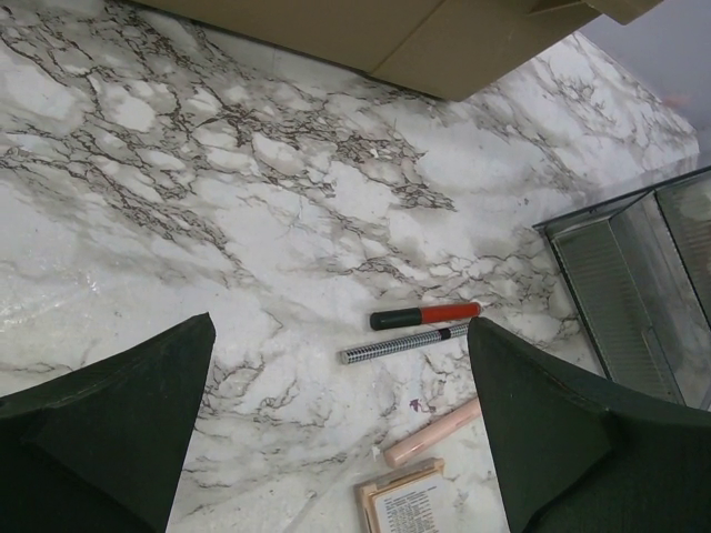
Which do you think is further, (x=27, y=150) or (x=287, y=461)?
(x=287, y=461)

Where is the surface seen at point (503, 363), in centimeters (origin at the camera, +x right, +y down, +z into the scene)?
(3.8, 2.4, 11.4)

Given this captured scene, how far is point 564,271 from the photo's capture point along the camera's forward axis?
0.362 meters

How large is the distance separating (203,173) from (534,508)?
0.249m

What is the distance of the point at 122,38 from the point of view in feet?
0.854

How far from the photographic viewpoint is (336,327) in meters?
0.299

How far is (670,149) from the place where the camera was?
66.8 cm

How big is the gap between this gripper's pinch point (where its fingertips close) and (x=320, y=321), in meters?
0.146

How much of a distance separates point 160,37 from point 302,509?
0.307 meters

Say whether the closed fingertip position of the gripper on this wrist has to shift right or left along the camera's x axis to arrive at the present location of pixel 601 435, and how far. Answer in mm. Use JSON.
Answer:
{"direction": "right", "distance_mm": 45}

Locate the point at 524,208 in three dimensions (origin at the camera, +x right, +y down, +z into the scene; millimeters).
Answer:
(168, -64, 439)

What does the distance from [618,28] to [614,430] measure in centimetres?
70.4

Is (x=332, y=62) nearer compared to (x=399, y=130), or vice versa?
(x=332, y=62)

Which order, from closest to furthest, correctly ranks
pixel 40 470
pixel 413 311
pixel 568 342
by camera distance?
1. pixel 40 470
2. pixel 413 311
3. pixel 568 342

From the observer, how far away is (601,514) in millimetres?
71

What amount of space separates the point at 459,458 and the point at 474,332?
230 mm

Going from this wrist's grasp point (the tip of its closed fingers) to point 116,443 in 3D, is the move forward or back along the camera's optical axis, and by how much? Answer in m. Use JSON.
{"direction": "back", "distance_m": 0.059}

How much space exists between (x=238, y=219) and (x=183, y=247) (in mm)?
39

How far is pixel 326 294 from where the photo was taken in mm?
300

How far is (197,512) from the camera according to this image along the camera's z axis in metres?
0.232

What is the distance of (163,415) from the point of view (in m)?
0.112

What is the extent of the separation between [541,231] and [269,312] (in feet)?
1.002

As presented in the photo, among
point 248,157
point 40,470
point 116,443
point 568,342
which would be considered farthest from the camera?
point 568,342

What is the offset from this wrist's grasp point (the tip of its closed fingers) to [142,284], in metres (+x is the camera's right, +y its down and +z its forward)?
(-0.113, -0.012, 0.091)

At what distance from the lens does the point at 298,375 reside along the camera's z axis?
0.277 m

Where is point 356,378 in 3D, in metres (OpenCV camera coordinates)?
(-0.002, 0.073, 0.299)

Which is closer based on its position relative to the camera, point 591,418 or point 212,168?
point 591,418
